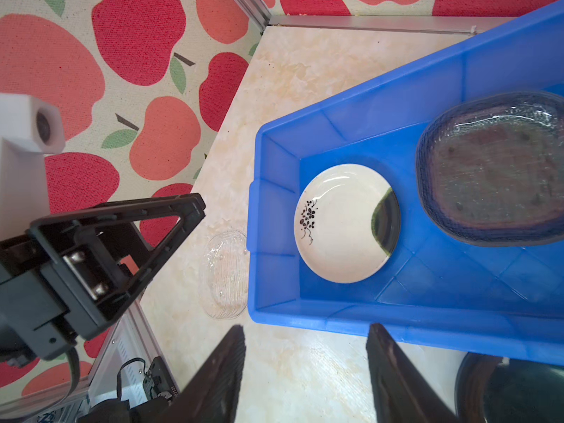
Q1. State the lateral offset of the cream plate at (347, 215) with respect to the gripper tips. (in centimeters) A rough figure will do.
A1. Maybe 6 cm right.

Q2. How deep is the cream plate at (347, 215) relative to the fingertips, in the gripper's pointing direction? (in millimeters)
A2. 229 mm more.

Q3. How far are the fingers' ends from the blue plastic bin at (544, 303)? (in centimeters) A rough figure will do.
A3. My estimate: 26 cm.

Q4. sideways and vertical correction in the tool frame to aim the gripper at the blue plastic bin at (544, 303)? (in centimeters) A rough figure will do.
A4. Move the gripper 23 cm right and 9 cm down.

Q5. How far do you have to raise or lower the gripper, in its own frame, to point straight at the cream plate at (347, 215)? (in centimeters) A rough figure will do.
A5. The up/down offset of the cream plate at (347, 215) from the tool axis, in the tool frame, is 8 cm down.

